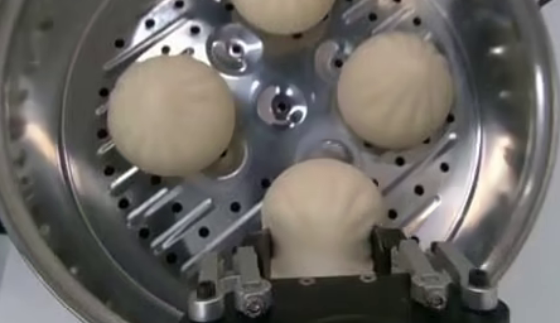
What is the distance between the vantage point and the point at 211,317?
14.5 centimetres

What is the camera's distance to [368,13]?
276mm

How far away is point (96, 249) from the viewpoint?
0.802 feet

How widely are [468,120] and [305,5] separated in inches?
4.87

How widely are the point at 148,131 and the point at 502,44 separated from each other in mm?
204

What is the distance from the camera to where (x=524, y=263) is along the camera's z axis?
42.6 cm

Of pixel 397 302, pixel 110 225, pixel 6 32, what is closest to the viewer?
pixel 397 302

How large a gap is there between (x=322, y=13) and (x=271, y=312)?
0.188 m

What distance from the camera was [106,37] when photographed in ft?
0.917

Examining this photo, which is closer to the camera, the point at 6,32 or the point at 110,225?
the point at 6,32

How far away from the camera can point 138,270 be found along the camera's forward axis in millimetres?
250

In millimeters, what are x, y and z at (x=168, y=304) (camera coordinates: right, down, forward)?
(-65, 84, 253)

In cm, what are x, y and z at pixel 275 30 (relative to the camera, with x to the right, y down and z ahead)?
(-0.3, -8.3, 26.4)

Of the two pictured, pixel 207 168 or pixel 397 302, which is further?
pixel 207 168

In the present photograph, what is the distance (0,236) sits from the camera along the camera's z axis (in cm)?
93.5

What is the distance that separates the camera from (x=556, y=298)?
16.50 inches

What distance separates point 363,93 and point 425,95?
35 mm

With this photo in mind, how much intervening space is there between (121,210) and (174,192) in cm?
3.3

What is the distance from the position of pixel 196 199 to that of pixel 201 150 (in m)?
0.039

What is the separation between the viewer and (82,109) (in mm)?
270

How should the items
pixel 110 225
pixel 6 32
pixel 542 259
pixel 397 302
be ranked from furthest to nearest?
pixel 542 259 → pixel 110 225 → pixel 6 32 → pixel 397 302

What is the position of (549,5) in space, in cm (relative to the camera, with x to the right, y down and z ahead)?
(30.8, -17.7, 45.0)

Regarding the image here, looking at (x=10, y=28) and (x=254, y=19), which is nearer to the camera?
(x=10, y=28)
